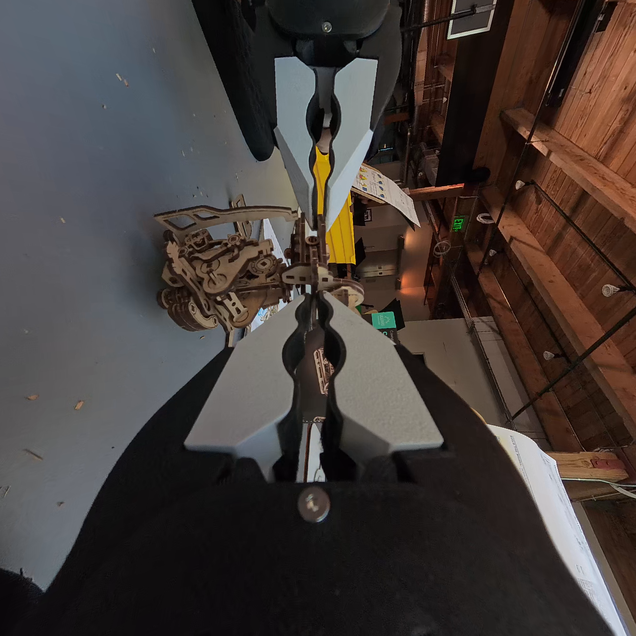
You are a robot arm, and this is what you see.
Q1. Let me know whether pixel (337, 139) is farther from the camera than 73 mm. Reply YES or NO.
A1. YES.

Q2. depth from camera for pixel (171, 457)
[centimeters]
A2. 6.2

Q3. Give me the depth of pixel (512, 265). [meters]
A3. 4.622

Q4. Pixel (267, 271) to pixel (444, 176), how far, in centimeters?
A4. 597.5

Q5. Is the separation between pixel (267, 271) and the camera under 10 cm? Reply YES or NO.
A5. NO.

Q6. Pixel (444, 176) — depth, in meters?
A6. 4.966

